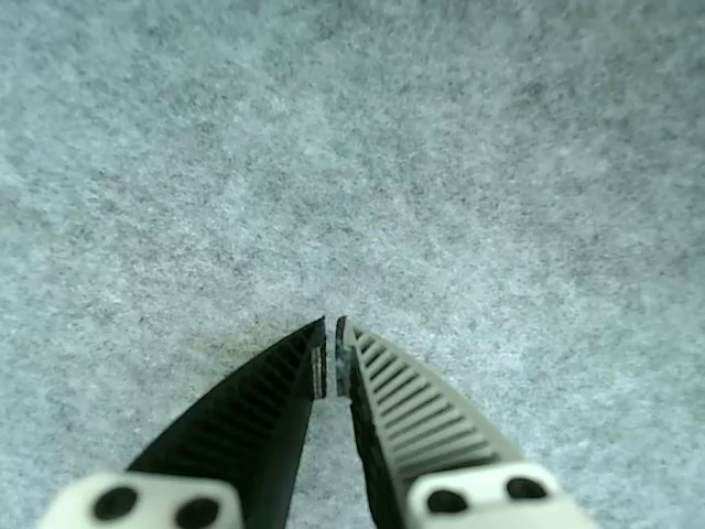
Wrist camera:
Input: the depth at point x=491, y=353 in cm?
Output: Depth: 14.5cm.
Input: the depth at the grey felt-covered tabletop at x=462, y=143 in cm?
Output: Depth: 11.9cm.
Input: the depth at point x=643, y=453 in cm?
Output: Depth: 16.1cm.
Input: the depth at point x=333, y=187 in cm?
Output: Depth: 12.4cm.
